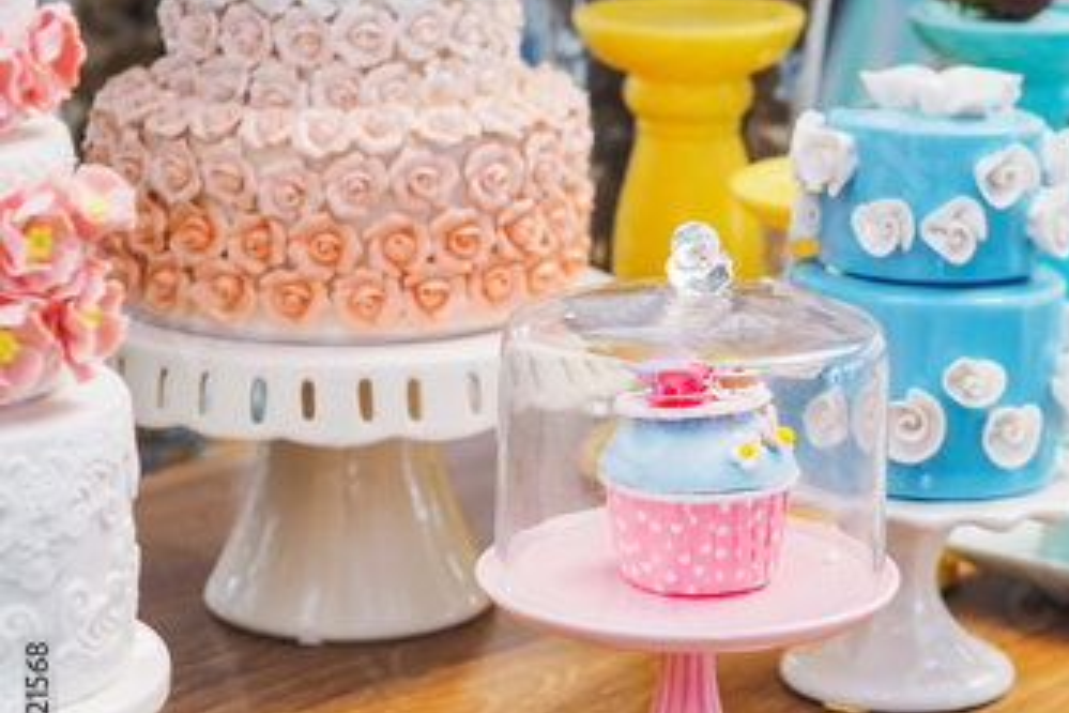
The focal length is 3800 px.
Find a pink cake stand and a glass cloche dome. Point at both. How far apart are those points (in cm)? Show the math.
Pink cake stand: pixel (685, 698), depth ~ 143.0 cm
Glass cloche dome: pixel (691, 425), depth ~ 138.3 cm
Difference across the image ~ 10.3 cm
Depth difference = 143.0 - 138.3 = 4.7 cm
Straight-line distance = sqrt(difference across the image**2 + depth difference**2) = sqrt(10.3**2 + 4.7**2) = 11.3 cm
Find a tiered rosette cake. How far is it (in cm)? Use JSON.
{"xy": [345, 130], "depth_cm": 154.0}
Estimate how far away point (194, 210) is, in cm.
155.6
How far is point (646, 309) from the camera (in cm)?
145.6
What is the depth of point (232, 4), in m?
1.56
